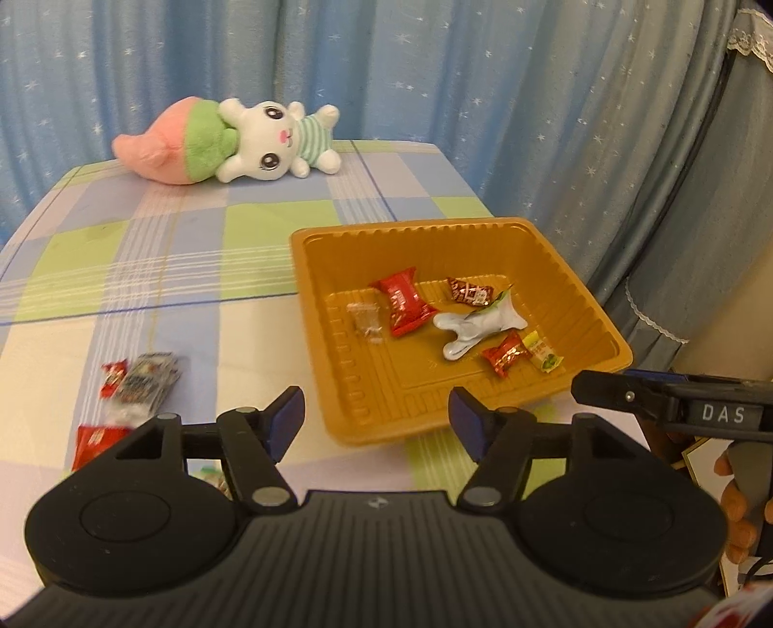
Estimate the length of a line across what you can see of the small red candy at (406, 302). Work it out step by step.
Physical size: about 5.5 cm
Edge pixels: (394, 274), (417, 327)
Size in the image = sqrt((417 - 394)^2 + (327 - 274)^2) = 58 px
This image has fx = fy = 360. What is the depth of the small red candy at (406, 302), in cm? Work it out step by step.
Distance from the camera = focal length * physical size / size in the image = 360 * 5.5 / 58 = 34.1 cm
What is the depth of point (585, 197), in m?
1.043
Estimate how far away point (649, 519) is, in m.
0.043
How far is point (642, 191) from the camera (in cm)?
93.8
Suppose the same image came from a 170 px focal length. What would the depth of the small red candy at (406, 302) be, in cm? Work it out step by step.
Distance from the camera = focal length * physical size / size in the image = 170 * 5.5 / 58 = 16.1 cm
